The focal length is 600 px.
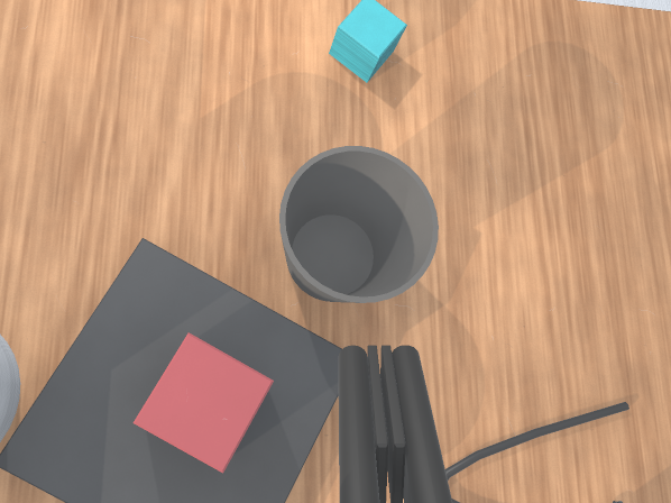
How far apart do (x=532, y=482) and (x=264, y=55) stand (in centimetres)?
32.1

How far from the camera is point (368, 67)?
0.396 m

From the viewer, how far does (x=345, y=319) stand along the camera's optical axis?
37.1 centimetres

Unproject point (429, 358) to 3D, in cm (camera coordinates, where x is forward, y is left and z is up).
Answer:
(37.6, -5.8, -6.6)

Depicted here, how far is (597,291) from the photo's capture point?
0.410 meters

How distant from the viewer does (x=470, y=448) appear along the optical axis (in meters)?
0.368

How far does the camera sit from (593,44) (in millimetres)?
458

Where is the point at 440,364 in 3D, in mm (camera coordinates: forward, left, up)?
(376, -65, -70)

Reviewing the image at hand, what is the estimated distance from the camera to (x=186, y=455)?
31.7cm

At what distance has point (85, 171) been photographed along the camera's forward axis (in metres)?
0.361

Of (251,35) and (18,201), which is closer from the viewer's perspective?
(18,201)

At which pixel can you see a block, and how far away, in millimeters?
(204, 402), 280 millimeters

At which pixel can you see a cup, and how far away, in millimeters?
(357, 226), 383 millimeters

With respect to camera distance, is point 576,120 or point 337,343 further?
point 576,120

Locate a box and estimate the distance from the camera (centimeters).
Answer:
(123, 367), 32.0 centimeters

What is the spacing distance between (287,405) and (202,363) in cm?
6.9

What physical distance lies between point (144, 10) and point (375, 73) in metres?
0.159

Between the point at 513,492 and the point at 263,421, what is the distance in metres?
0.161

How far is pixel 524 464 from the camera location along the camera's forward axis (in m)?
0.372

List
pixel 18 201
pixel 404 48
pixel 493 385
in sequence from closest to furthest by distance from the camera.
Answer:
pixel 18 201, pixel 493 385, pixel 404 48
